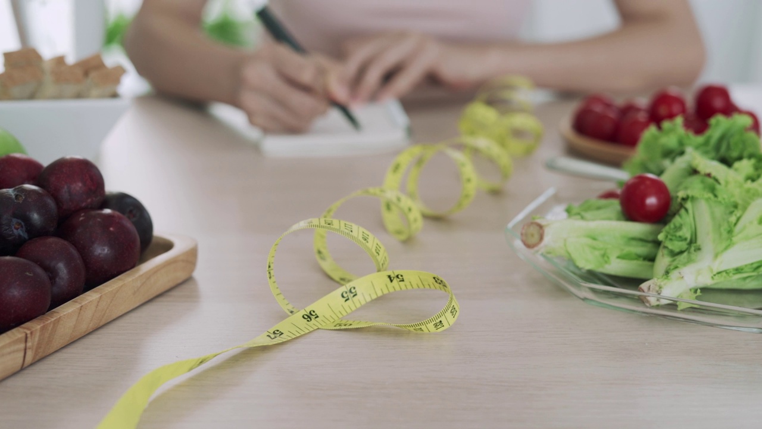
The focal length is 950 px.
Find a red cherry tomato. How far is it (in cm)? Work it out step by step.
Location: (645, 198)
Edges: (622, 189), (668, 209)
Apparent span = sqrt((668 - 622)^2 + (209 - 189)^2) = 50 px
Physical span ≈ 3.8 cm
Distance from the camera = focal length * physical span / apparent span = 950 * 3.8 / 50 = 72.2 cm
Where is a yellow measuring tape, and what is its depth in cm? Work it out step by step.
Location: (351, 285)
Edges: (101, 428), (540, 129)
Apparent span = sqrt((540 - 101)^2 + (428 - 129)^2) = 531 px
Physical span ≈ 38.8 cm
Distance from the camera = focal length * physical span / apparent span = 950 * 38.8 / 531 = 69.4 cm
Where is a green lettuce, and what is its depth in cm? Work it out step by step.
Location: (597, 244)
Edges: (521, 232), (657, 252)
Apparent span = sqrt((657 - 521)^2 + (252 - 232)^2) = 137 px
Physical span ≈ 10.0 cm
Distance from the camera = focal length * physical span / apparent span = 950 * 10.0 / 137 = 69.3 cm
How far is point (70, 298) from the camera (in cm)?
62.3
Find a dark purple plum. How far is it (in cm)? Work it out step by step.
Location: (102, 243)
Edges: (75, 213), (127, 270)
Apparent span = sqrt((127 - 75)^2 + (270 - 213)^2) = 77 px
Physical span ≈ 5.2 cm
Distance from the camera = focal length * physical span / apparent span = 950 * 5.2 / 77 = 64.2 cm
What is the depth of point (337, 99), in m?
1.185
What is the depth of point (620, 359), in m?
0.610
